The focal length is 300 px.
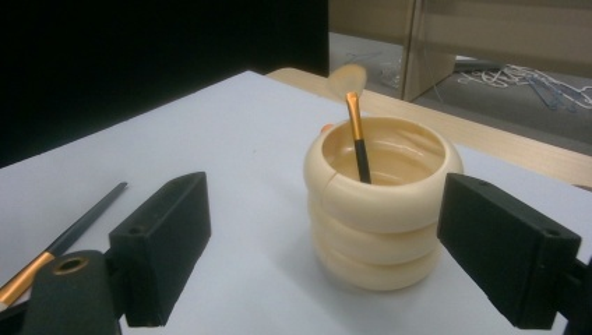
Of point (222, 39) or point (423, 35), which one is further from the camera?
point (423, 35)

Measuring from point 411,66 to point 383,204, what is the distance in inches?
63.14

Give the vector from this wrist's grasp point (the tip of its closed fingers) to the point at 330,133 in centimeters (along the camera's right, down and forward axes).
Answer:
(1.6, -3.1, 10.7)

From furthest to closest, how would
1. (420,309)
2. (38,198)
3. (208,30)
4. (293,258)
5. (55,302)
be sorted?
(208,30) > (38,198) > (293,258) > (420,309) > (55,302)

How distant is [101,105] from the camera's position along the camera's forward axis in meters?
0.97

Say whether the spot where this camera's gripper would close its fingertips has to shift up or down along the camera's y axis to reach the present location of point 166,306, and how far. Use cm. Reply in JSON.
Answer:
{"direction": "down", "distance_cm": 2.6}

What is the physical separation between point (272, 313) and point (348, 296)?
57mm

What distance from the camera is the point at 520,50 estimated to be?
1.24 metres

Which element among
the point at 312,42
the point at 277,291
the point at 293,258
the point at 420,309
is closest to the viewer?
the point at 420,309

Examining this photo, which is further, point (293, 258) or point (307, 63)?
point (307, 63)

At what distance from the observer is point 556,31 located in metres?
1.14

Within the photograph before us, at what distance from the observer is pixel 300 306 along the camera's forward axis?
223 millimetres

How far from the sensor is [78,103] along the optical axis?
93.1 cm

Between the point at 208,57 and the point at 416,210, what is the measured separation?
1.17 m

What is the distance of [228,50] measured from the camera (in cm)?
121.6

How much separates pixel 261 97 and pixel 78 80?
0.73m

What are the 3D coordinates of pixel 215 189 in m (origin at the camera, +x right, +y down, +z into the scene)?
(-0.088, 0.024, 0.336)

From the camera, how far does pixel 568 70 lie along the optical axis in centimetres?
117.2

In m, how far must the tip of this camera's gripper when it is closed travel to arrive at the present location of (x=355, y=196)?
0.07

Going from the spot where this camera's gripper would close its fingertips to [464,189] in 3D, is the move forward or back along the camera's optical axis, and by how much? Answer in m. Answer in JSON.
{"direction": "back", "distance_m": 0.027}

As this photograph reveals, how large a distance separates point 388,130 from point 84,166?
1.256 feet

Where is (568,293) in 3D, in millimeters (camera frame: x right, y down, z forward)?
(56, 26, 62)

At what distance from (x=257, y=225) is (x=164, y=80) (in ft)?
3.19

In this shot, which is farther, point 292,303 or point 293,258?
point 293,258

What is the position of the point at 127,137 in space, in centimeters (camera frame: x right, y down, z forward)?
(-24.5, -4.4, 44.2)

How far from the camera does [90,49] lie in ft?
2.94

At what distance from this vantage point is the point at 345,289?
230 mm
